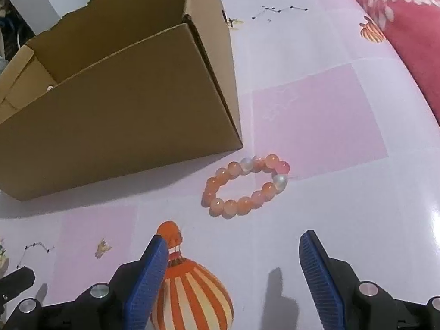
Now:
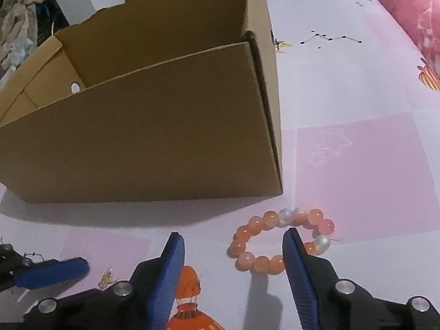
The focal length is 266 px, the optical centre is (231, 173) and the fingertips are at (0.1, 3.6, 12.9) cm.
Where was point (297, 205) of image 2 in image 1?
[256, 153]
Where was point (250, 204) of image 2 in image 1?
[216, 160]
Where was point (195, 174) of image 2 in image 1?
[165, 140]
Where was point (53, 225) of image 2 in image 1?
[49, 214]
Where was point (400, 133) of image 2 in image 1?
[342, 82]
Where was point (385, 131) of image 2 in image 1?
[329, 82]
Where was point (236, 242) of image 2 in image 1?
[207, 191]
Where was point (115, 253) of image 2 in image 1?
[106, 224]
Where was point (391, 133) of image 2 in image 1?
[334, 83]
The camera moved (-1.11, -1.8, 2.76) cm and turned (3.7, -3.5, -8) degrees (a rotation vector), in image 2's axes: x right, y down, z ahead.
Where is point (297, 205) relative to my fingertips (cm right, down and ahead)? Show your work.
Match in image 1: (256, 153)
Lens distortion: small
Without the rotation = (256, 153) rotated by (-3.7, 3.5, 8) degrees = (274, 175)
Disparity in y = 175 - 205 = -30 px
Pixels from centre = 175 - 173 = 2 px
Depth = (focal length * move down - pixels from centre * move ahead) / disparity = (266 * (-1.8) - 2 * 2.76) / (-30) = (-478.8 - 5.52) / (-30) = -484.32 / (-30) = 16.1 cm
Right of the camera = (x - centre x) * depth / focal length = (297 - 231) * 16.1 / 266 = 4.0 cm
Down from the camera = (y - centre y) * depth / focal length = (205 - 173) * 16.1 / 266 = 1.9 cm
From the fingertips = (right, down, depth) - fingertips = (4.0, 1.9, 16.1) - (0.1, 3.6, 12.9) = (3.9, -1.7, 3.2) cm
Between the fingers? no
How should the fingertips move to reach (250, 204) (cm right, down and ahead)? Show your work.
Match in image 1: (216, 160)
Lens distortion: small
Without the rotation = (216, 160) rotated by (-3.7, 3.5, 8) degrees = (233, 176)
Disparity in y = 176 - 204 = -28 px
Pixels from centre = 176 - 173 = 3 px
Depth = (focal length * move down - pixels from centre * move ahead) / disparity = (266 * (-1.8) - 3 * 2.76) / (-28) = (-478.8 - 8.28) / (-28) = -487.08 / (-28) = 17.4 cm
Right of the camera = (x - centre x) * depth / focal length = (250 - 231) * 17.4 / 266 = 1.2 cm
Down from the camera = (y - centre y) * depth / focal length = (204 - 173) * 17.4 / 266 = 2.0 cm
From the fingertips = (right, down, depth) - fingertips = (1.2, 2.0, 17.4) - (0.1, 3.6, 12.9) = (1.1, -1.6, 4.5) cm
Between the fingers? no
